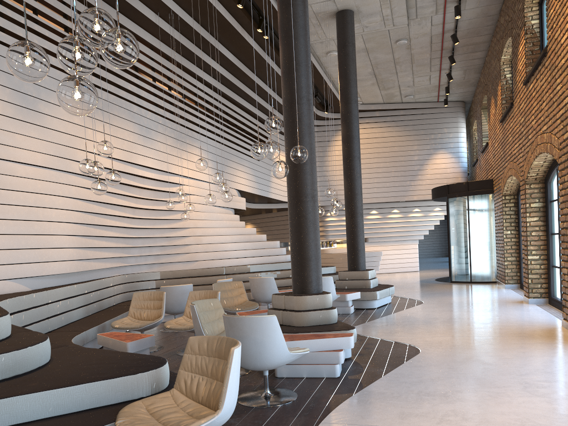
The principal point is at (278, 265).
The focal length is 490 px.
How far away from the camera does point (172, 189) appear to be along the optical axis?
994 cm

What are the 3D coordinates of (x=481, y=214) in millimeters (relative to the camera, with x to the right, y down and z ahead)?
(5450, -1369, 13138)

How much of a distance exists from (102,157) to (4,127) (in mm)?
1875

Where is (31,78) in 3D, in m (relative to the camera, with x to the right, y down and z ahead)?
(-1.05, -0.80, 2.08)

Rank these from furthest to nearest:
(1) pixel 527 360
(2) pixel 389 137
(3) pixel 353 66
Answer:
(2) pixel 389 137, (3) pixel 353 66, (1) pixel 527 360

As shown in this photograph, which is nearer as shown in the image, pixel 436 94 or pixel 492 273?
pixel 492 273

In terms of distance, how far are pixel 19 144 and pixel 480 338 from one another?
6276mm

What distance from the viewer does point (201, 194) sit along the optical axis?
1102 centimetres

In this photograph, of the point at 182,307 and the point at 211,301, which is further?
the point at 182,307

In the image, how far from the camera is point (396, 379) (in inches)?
179

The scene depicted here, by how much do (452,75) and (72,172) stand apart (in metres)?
12.0

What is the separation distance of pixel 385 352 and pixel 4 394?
4080mm

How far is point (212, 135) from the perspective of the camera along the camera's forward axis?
38.4 feet

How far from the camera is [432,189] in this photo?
14.6 m

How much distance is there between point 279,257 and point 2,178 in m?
7.02

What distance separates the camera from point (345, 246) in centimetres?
1930

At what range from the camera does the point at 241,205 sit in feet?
42.8

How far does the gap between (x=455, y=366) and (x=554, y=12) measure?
499 centimetres

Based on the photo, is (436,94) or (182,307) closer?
(182,307)

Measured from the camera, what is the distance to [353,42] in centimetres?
995

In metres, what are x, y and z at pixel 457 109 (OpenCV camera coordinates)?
(6.43, -5.60, 17.50)

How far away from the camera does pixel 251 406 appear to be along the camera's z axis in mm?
4020

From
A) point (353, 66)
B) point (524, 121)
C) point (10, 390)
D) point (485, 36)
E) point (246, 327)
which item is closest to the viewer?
point (10, 390)
